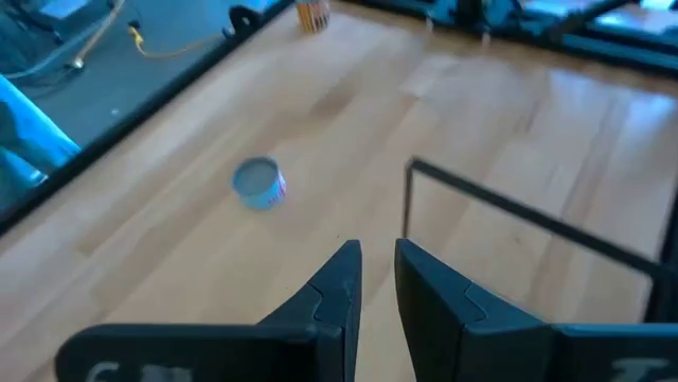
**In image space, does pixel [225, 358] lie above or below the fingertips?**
Pixel [225, 358] appears below the fingertips in the shot.

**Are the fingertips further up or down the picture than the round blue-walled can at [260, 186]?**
In the picture, the fingertips appear further down.

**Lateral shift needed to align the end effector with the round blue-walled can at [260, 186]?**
Close to 11.8 centimeters to the left.

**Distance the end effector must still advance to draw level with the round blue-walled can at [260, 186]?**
The round blue-walled can at [260, 186] is 32.8 centimeters ahead.

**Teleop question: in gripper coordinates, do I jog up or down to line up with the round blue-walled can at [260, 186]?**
In gripper coordinates, pointing straight at the round blue-walled can at [260, 186] requires the gripper to move down.

